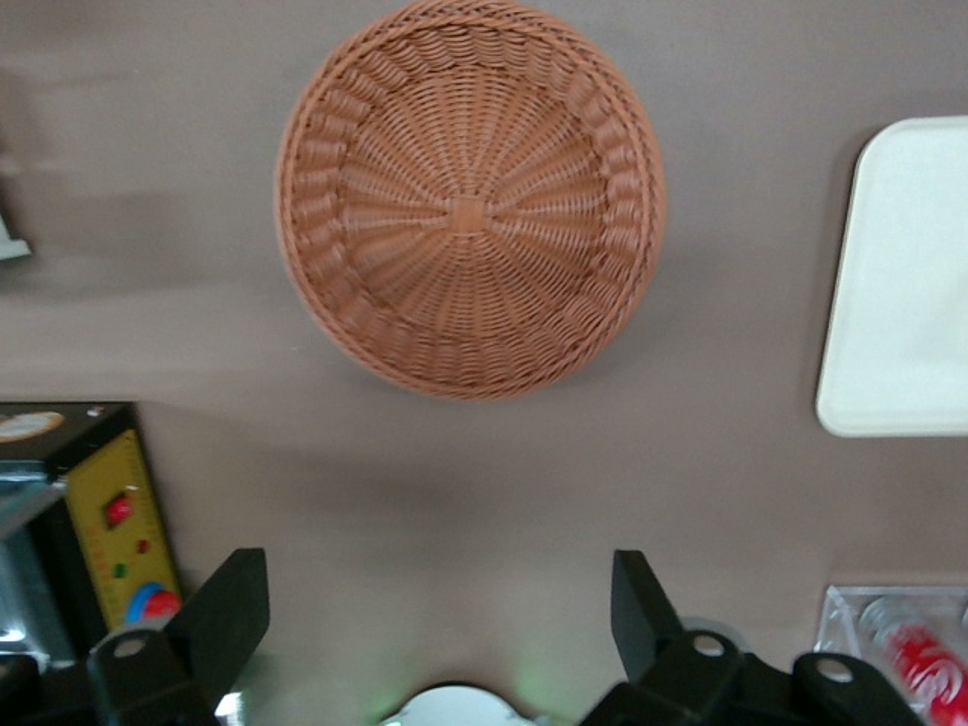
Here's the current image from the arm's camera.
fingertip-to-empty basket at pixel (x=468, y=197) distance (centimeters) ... 36.2
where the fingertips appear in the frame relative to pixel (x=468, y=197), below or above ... below
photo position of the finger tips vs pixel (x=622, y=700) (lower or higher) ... higher
